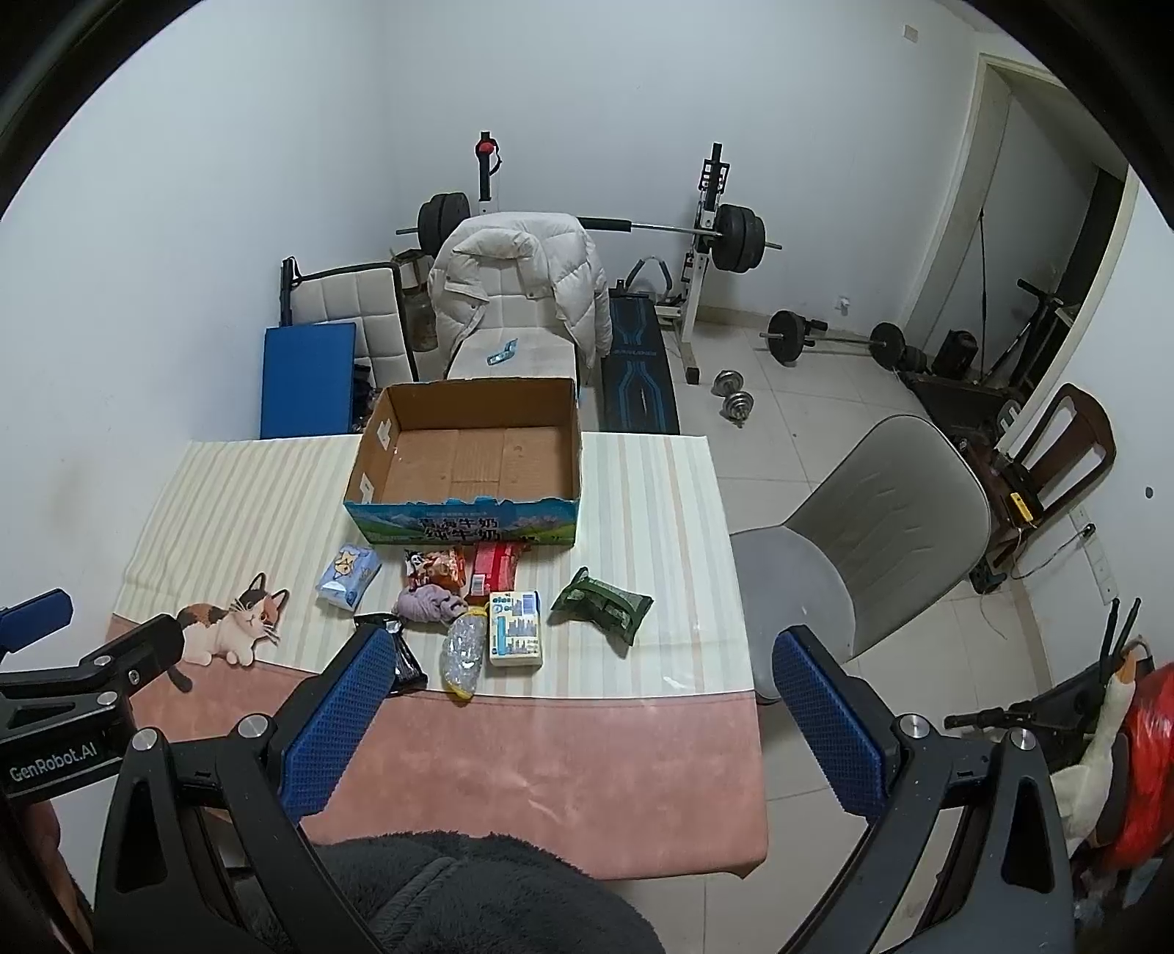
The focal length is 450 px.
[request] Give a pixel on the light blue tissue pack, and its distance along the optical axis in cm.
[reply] (347, 577), 55.7 centimeters
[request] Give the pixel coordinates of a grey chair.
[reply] (866, 544)
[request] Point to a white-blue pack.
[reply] (516, 628)
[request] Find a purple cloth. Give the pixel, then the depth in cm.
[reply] (430, 604), 53.5 centimeters
